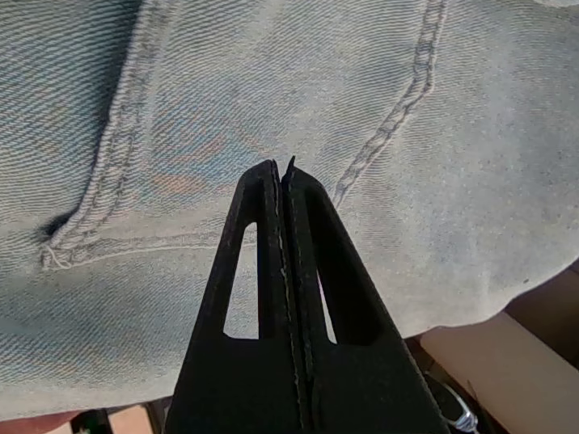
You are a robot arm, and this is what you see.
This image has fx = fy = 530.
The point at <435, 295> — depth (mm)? 286
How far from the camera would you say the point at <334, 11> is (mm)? 169
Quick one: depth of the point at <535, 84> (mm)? 230
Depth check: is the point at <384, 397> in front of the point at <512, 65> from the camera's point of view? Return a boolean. True
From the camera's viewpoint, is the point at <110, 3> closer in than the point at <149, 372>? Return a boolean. True
